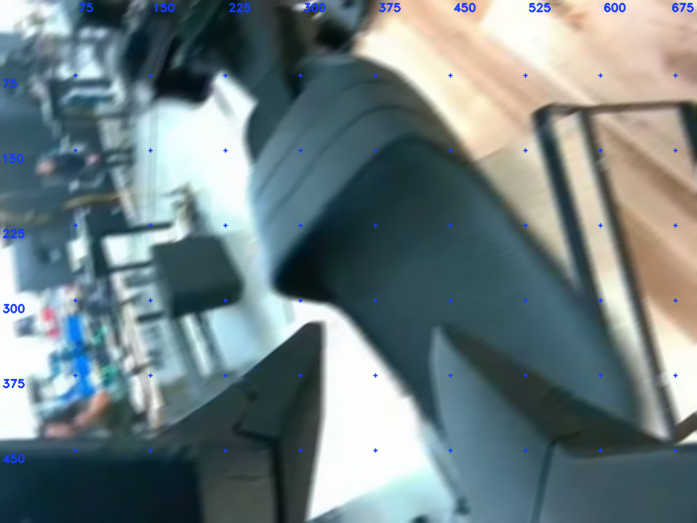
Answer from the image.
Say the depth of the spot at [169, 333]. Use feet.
12.6 ft
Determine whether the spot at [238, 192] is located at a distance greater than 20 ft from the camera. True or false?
false
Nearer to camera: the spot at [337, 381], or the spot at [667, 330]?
the spot at [667, 330]
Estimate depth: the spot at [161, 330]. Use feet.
12.6 ft
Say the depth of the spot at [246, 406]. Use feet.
0.2 ft
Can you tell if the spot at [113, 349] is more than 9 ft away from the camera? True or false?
true
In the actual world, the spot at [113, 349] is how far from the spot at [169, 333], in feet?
1.5 ft
